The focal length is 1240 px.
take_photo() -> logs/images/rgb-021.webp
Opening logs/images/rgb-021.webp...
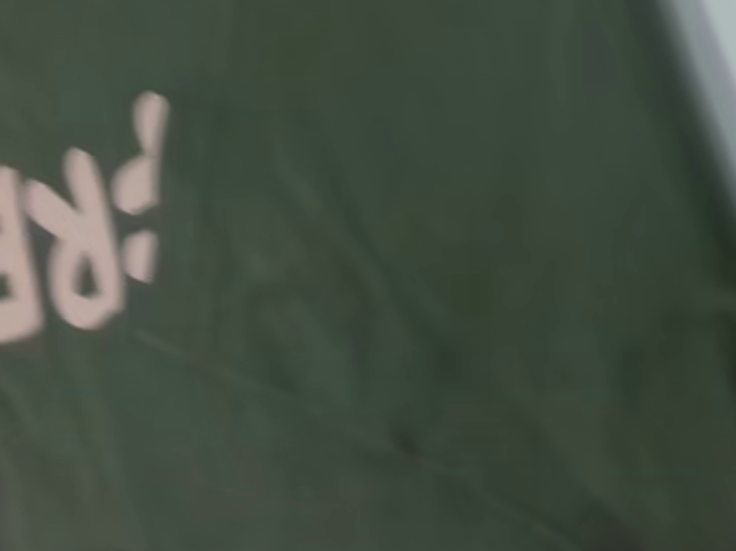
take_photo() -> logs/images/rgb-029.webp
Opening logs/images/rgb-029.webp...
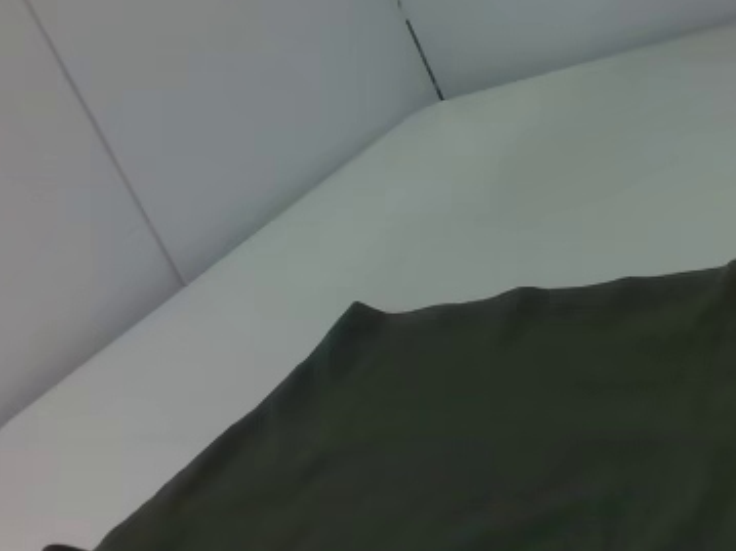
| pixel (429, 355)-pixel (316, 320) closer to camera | Pixel (429, 355) |
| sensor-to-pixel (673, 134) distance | 869 mm |
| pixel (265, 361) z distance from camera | 827 mm |
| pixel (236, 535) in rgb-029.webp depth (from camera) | 606 mm |
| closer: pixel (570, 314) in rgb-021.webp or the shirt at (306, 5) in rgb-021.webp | Pixel (570, 314) in rgb-021.webp |
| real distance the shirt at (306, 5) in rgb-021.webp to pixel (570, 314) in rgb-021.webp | 109 mm |
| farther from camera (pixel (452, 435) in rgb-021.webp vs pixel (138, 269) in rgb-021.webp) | Pixel (138, 269) in rgb-021.webp |
